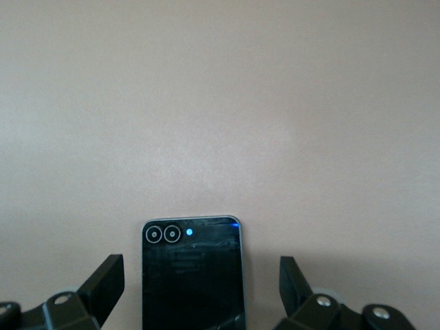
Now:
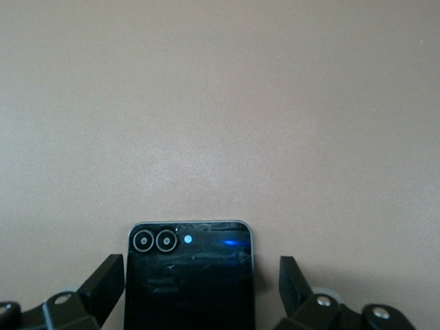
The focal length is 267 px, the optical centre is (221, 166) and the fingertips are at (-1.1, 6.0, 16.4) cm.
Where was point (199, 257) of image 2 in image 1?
[199, 246]
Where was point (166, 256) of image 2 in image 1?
[172, 245]
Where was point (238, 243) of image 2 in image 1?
[229, 233]
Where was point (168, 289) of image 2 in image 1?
[175, 272]
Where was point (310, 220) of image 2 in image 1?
[289, 213]
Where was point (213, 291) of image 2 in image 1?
[210, 271]
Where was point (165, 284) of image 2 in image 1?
[172, 268]
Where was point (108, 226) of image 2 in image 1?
[124, 223]
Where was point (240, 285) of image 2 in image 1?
[232, 268]
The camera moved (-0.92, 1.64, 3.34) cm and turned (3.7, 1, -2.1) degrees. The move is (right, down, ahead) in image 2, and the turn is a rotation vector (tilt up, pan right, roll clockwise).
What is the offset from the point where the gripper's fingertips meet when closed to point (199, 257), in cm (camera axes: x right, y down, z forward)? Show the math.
Same point in image 1: (199, 246)
Lens distortion: small, but there's too little parallax to triangulate reliably
Depth by eye ~ 15.2 cm
Right of the camera = (x - centre x) * depth / focal length = (199 - 221) * 15.2 / 267 = -1.3 cm
Down from the camera = (y - centre y) * depth / focal length = (257 - 166) * 15.2 / 267 = 5.2 cm
Offset = (right, down, depth) - fingertips = (-1.3, 5.2, 15.2) - (-1.1, 6.0, 16.4) = (-0.2, -0.8, -1.2) cm
Between the fingers? yes
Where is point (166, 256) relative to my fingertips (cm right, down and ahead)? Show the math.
Same point in image 1: (172, 245)
Lens distortion: small
With the camera's turn undone = (172, 245) rotated by (-3.7, -1, 2.1) degrees = (163, 262)
Disparity in y = 262 - 256 = 6 px, too small to triangulate
Depth by eye ~ 15.3 cm
Right of the camera = (x - centre x) * depth / focal length = (166 - 221) * 15.3 / 267 = -3.2 cm
Down from the camera = (y - centre y) * depth / focal length = (256 - 166) * 15.3 / 267 = 5.2 cm
Offset = (right, down, depth) - fingertips = (-3.2, 5.2, 15.3) - (-1.1, 6.0, 16.4) = (-2.1, -0.8, -1.1) cm
Between the fingers? maybe
